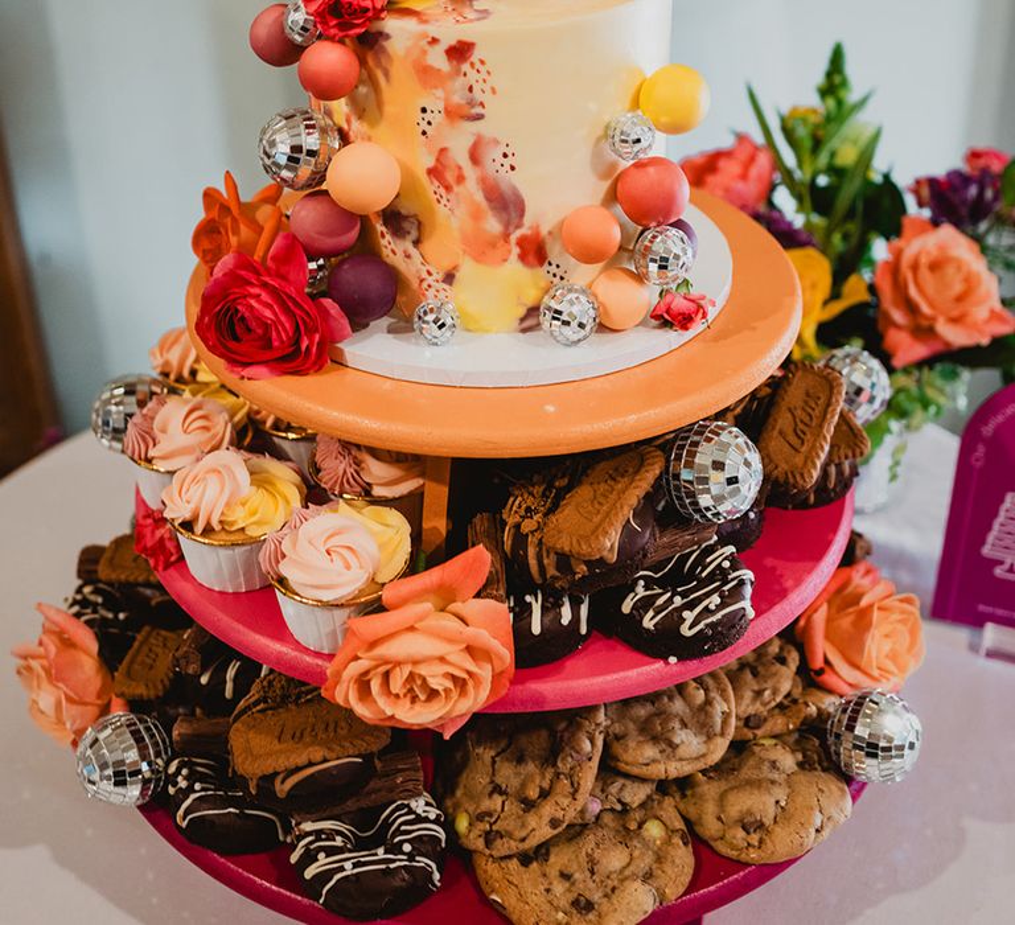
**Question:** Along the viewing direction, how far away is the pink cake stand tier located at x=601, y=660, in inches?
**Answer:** Around 29.4 inches.

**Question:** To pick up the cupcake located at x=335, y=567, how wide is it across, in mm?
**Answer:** The cupcake located at x=335, y=567: about 61 millimeters.

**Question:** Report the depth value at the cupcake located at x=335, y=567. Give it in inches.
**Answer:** Looks like 28.3 inches.

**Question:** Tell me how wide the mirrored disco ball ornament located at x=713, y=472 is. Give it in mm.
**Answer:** The mirrored disco ball ornament located at x=713, y=472: about 41 millimeters.

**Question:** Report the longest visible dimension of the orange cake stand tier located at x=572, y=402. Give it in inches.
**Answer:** It measures roughly 8.6 inches.

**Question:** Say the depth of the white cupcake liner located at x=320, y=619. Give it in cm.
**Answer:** I'd say 73.3 centimeters.

